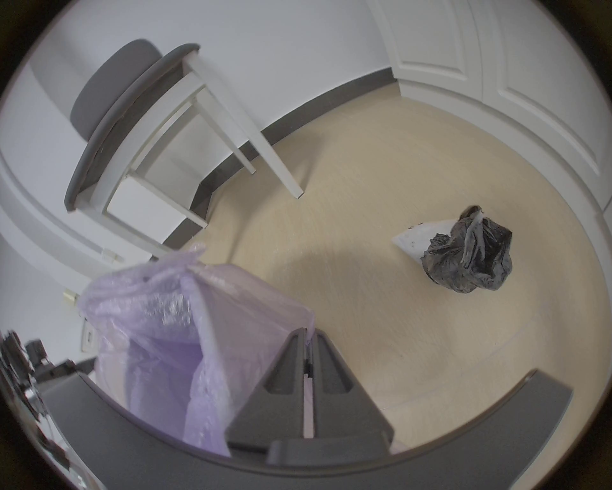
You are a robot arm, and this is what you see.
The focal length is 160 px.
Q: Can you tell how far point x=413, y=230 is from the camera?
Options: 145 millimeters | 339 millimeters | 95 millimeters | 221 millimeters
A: 221 millimeters
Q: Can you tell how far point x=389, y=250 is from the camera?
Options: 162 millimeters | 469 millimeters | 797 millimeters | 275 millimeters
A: 275 millimeters
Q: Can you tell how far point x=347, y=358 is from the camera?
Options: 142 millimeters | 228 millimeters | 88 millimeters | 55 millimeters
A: 228 millimeters
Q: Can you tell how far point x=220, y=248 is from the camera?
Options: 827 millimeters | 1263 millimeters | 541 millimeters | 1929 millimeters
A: 541 millimeters
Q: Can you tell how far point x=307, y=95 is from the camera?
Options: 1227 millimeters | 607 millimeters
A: 607 millimeters
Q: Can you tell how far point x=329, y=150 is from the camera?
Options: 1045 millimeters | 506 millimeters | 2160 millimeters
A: 506 millimeters
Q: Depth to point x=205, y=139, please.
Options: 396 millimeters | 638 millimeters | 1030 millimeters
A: 638 millimeters
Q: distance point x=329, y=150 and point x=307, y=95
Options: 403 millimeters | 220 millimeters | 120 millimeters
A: 403 millimeters
